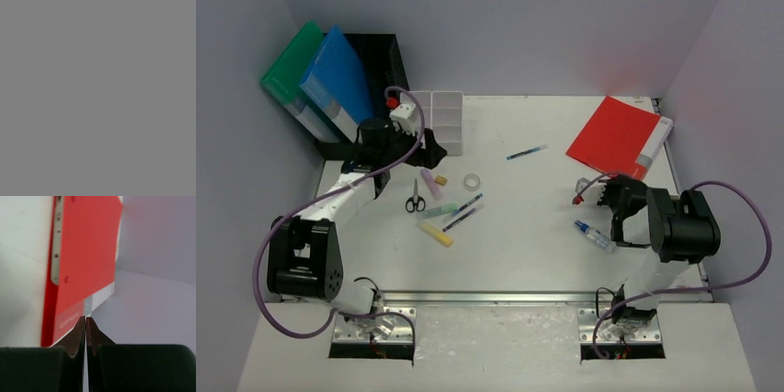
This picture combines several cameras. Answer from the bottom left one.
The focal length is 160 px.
**In this image, is the flat red plastic folder seen at (85, 257) less than 20 centimeters from the tips of the fingers?**
Yep

